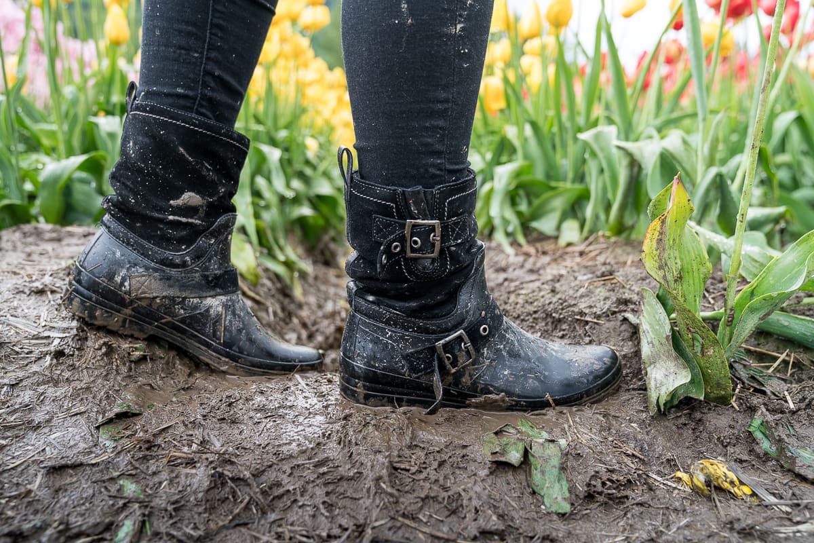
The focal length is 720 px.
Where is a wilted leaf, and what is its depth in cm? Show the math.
Location: (686, 286)
Opposite edges: (662, 191), (717, 401)
Span in pixels = √((717 - 662)² + (401 - 191)²) = 217 px
True span ≈ 19.7 cm
Distance = focal length × true span / span in pixels = 720 × 19.7 / 217 = 65.4 cm
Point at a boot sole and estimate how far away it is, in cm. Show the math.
Location: (476, 400)
Opposite edges: (342, 393), (608, 396)
Span in pixels = √((608 - 342)² + (396 - 393)²) = 266 px
True span ≈ 26.1 cm
Distance = focal length × true span / span in pixels = 720 × 26.1 / 266 = 70.6 cm
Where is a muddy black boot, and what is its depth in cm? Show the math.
Location: (178, 248)
Opposite edges: (133, 89), (211, 366)
Span in pixels = √((211 - 133)² + (366 - 89)²) = 288 px
True span ≈ 29.7 cm
Distance = focal length × true span / span in pixels = 720 × 29.7 / 288 = 74.2 cm
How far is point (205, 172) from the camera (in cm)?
73.7
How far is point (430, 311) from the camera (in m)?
0.694
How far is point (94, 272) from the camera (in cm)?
74.3
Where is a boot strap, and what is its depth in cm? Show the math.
Location: (422, 235)
Opposite edges: (373, 236), (476, 232)
Span in pixels = √((476 - 373)² + (236 - 232)²) = 103 px
True span ≈ 9.2 cm
Distance = focal length × true span / span in pixels = 720 × 9.2 / 103 = 64.3 cm
